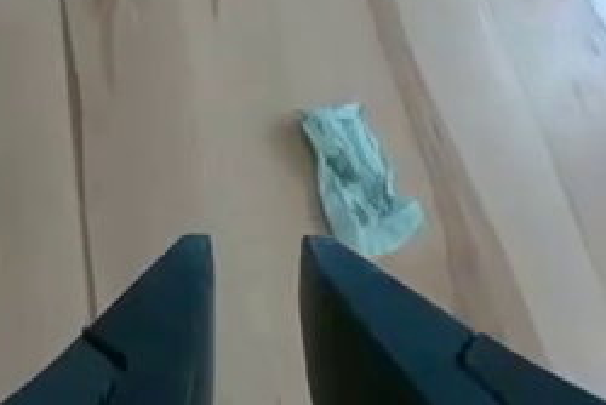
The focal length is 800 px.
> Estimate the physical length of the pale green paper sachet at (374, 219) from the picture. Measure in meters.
0.054 meters
